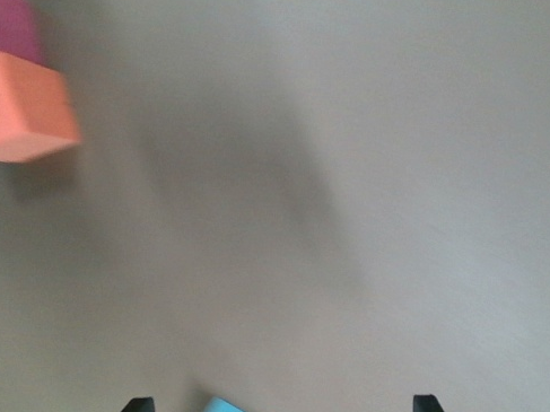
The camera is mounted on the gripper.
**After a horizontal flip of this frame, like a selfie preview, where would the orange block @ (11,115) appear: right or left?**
Right

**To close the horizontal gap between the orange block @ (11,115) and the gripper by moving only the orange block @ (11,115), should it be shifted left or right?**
Right

